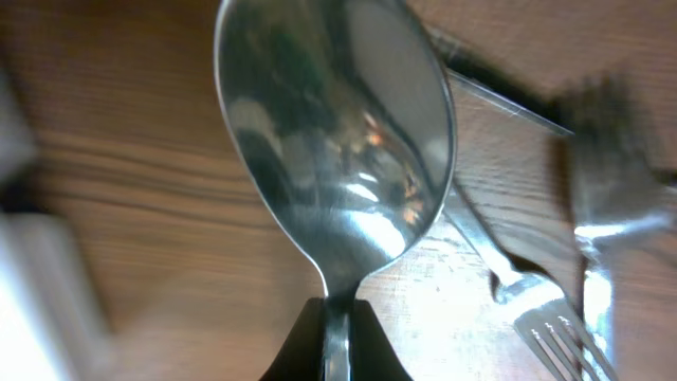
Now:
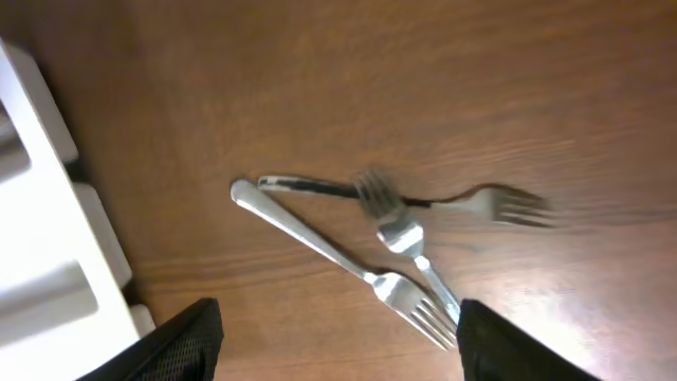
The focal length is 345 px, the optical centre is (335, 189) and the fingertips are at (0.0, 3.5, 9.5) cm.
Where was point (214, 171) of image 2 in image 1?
out of view
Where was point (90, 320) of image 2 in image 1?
out of view
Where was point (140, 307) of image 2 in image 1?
[40, 220]
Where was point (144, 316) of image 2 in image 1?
[43, 239]
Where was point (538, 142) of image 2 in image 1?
out of view
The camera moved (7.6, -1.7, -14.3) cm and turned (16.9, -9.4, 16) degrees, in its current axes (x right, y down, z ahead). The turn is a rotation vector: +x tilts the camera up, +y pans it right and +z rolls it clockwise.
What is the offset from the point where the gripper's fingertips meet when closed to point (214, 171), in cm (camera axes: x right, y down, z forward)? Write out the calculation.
Same point in image 1: out of view, so can't triangulate
Depth by eye: about 25.7 cm
Right of the camera = (x - centre x) * depth / focal length = (214 - 335) * 25.7 / 345 = -9.0 cm
Down from the camera = (y - centre y) * depth / focal length = (171 - 189) * 25.7 / 345 = -1.3 cm
From the fingertips = (right, down, depth) - fingertips = (-9.0, -1.3, 25.7) - (0.0, 3.5, 9.5) = (-9.0, -4.8, 16.2) cm
Between the fingers? no
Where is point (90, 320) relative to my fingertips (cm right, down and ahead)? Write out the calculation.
Same point in image 1: out of view, so can't triangulate
Depth by eye: about 23.0 cm
Right of the camera: about -16.6 cm
Down from the camera: about 8.9 cm
From the fingertips = (right, down, depth) - fingertips = (-16.6, 8.9, 23.0) - (0.0, 3.5, 9.5) = (-16.6, 5.4, 13.5) cm
Between the fingers? no
